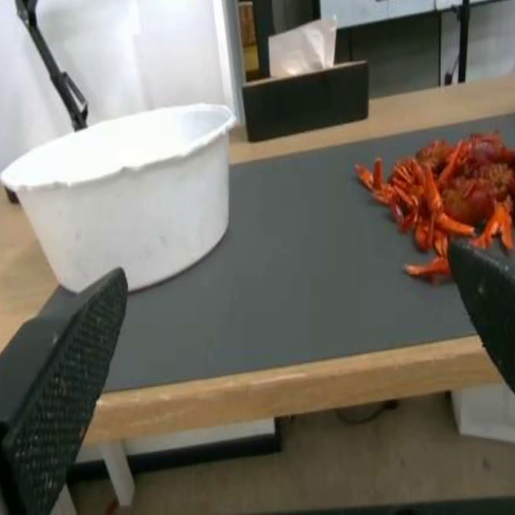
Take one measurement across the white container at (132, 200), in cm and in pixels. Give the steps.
Physical size ≈ 19.2 cm
Edge pixels: (37, 236), (227, 166)
Size in the image = sqrt((227 - 37)^2 + (236 - 166)^2) = 202 px
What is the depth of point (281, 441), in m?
1.16
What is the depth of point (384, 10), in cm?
216.6
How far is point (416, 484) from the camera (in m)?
1.02
